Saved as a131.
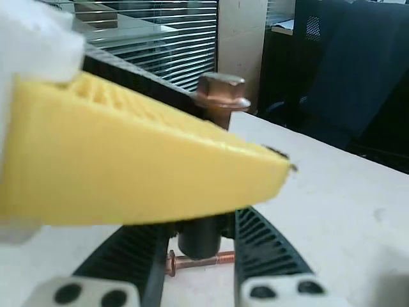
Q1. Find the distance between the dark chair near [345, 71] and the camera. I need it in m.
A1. 0.470 metres

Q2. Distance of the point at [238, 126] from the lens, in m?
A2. 0.461 metres

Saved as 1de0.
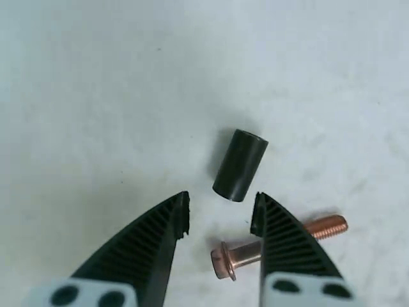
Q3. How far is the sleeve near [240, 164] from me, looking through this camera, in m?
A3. 0.145 metres

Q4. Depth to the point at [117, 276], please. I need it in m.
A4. 0.082 metres

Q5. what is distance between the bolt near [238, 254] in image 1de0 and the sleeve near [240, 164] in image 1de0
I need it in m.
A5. 0.050 metres

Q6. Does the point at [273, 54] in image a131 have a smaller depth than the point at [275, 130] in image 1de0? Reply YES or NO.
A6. NO

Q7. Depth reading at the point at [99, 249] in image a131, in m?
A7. 0.092 metres

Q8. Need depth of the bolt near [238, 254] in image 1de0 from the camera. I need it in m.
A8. 0.156 metres

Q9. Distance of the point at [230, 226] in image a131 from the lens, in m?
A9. 0.117 metres

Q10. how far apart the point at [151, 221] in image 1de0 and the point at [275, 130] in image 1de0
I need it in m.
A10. 0.085 metres

